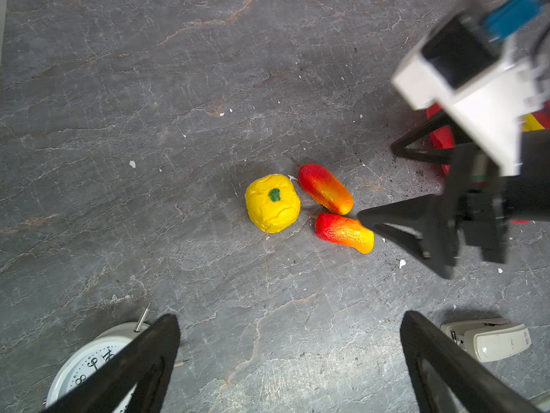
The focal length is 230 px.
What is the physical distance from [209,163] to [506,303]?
0.460 metres

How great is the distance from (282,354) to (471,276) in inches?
11.24

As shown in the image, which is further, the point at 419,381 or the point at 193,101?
the point at 193,101

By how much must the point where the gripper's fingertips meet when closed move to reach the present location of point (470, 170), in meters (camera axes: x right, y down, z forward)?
(0.113, -0.068, 0.036)

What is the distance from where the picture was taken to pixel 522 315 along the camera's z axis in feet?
1.034

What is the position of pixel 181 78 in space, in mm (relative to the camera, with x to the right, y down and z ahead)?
(-131, -171, 335)

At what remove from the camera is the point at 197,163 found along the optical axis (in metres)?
0.314

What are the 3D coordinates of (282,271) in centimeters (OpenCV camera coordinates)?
(1.1, 7.6, 29.8)

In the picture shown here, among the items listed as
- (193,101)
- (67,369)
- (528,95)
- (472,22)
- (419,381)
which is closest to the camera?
(419,381)

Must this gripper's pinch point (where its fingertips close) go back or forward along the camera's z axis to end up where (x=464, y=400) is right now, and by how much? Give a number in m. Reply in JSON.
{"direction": "back", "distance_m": 0.037}

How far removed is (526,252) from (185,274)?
19.68 inches

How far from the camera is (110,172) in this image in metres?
0.301

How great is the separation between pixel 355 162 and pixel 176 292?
11.22 inches

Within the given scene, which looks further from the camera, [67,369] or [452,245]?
[67,369]

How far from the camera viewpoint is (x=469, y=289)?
31.6 centimetres

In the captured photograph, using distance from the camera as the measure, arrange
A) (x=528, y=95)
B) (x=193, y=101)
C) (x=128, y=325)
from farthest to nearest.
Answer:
(x=193, y=101) > (x=128, y=325) > (x=528, y=95)

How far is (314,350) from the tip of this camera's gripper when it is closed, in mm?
225

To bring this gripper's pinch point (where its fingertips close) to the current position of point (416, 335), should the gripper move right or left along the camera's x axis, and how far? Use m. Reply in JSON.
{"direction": "right", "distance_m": 0.046}

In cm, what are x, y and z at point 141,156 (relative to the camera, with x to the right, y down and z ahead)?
(-16.9, -6.1, 30.9)

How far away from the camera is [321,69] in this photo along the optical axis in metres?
0.365

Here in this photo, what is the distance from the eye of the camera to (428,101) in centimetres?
13.2

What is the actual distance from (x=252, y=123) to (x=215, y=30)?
0.157 meters

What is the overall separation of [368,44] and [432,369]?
46.0 centimetres

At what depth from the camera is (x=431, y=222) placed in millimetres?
152

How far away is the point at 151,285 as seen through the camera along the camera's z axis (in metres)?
0.281

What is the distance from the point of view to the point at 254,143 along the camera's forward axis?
0.328 metres
